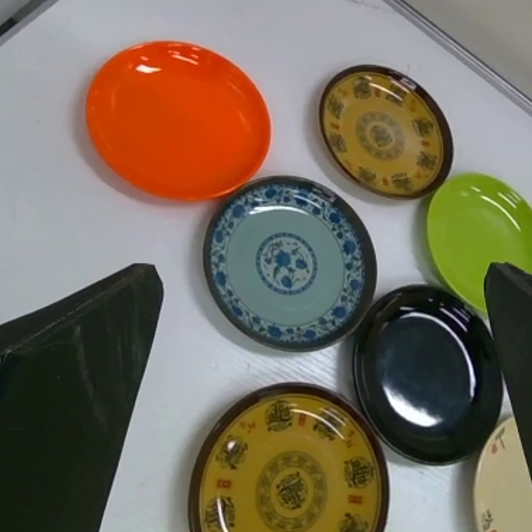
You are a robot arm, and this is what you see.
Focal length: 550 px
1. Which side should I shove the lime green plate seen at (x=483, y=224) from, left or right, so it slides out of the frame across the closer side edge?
left
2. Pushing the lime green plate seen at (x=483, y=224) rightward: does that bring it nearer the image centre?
no
